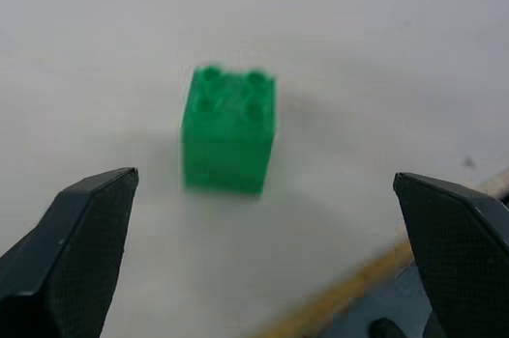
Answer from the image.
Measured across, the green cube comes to 3.1 cm.
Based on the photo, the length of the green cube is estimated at 4.3 cm.
